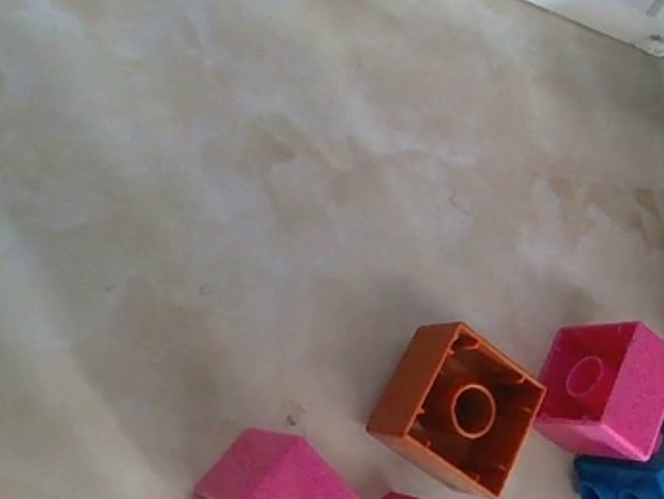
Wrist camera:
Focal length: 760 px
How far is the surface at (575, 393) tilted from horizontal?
88°
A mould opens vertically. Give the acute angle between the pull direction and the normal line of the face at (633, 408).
3°
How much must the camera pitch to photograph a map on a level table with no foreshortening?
27°
